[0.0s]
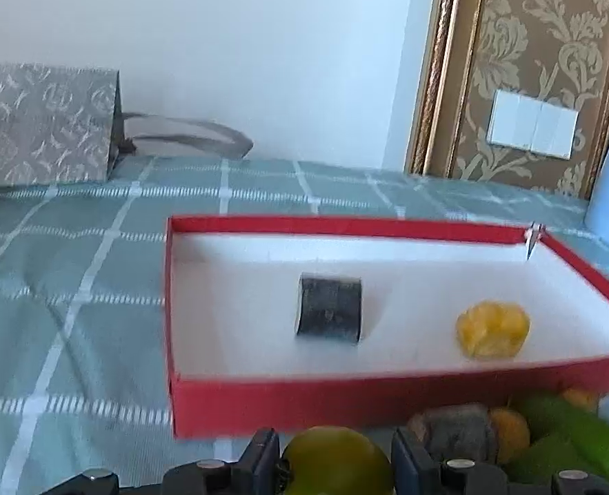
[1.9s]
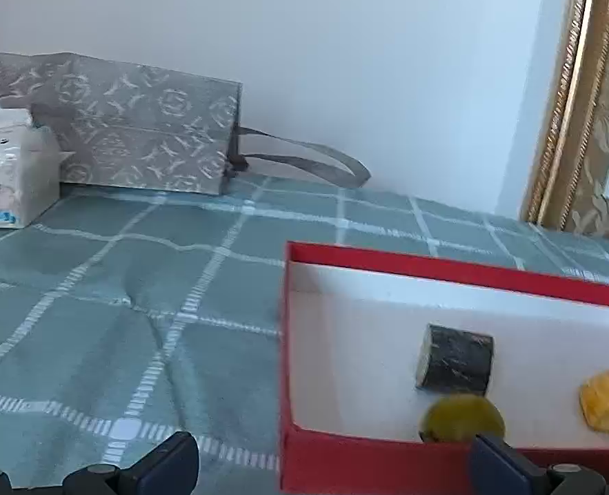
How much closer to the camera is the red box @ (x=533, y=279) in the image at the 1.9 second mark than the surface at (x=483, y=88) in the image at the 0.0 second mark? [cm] 40.0
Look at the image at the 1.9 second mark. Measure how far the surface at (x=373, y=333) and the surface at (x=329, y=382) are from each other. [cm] 6.3
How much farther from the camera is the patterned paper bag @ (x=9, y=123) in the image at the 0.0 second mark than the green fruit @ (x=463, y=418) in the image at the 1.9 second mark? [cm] 27.0
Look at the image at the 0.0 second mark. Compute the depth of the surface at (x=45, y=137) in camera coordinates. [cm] 47.9
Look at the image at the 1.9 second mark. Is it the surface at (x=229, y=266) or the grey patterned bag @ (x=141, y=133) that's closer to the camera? surface at (x=229, y=266)
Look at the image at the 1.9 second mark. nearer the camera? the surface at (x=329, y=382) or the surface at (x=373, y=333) surface at (x=329, y=382)
